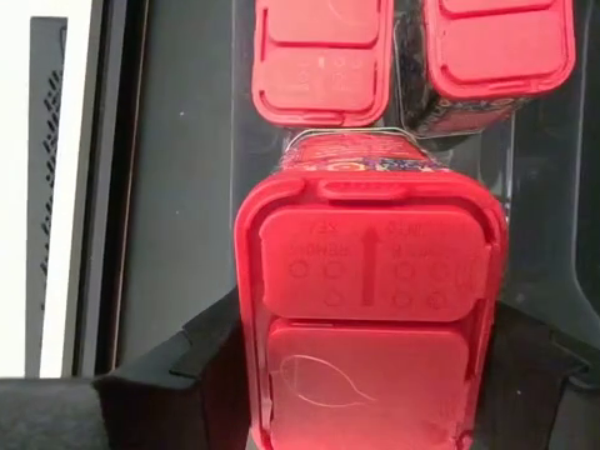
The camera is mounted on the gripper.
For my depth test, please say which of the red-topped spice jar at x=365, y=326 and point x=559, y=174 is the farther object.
Looks like point x=559, y=174.

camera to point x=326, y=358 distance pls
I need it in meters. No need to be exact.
The camera is 0.07 m from point x=326, y=358.

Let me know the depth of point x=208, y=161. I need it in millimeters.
About 234 mm from the camera.

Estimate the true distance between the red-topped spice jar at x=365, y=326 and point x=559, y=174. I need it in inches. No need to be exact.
approx 8 in

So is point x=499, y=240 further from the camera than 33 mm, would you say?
yes

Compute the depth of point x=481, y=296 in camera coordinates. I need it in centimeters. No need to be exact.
7 cm, roughly.

